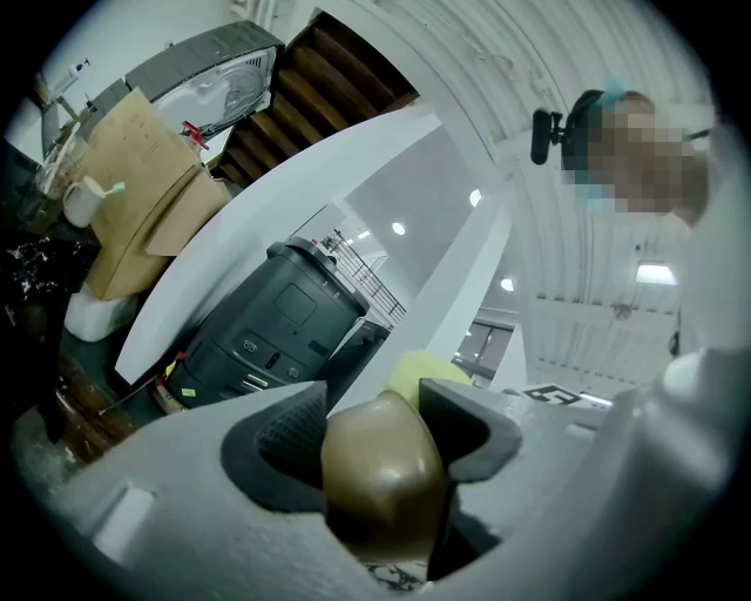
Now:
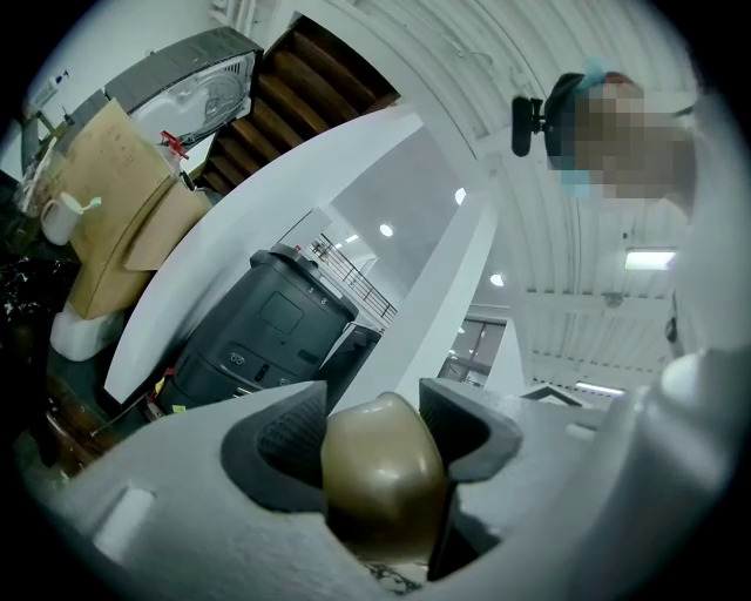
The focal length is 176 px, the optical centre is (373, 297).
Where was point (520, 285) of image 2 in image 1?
[530, 291]
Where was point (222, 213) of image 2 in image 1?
[242, 203]
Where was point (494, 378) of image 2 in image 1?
[498, 383]
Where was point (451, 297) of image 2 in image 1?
[461, 298]
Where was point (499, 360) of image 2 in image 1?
[504, 366]
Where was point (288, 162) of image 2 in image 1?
[307, 158]
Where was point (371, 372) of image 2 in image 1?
[378, 367]
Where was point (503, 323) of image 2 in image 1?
[511, 328]
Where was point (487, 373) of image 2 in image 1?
[491, 378]
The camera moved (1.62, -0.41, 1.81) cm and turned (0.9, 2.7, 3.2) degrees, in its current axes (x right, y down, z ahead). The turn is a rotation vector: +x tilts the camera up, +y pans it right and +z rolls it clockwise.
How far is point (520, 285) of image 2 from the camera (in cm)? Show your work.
Same point in image 1: (530, 291)
Lens distortion: too large to triangulate
Estimated depth ≈ 170.7 cm
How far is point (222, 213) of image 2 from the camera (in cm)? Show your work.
Same point in image 1: (242, 203)
Lens distortion: too large to triangulate
Estimated depth ≈ 44.0 cm
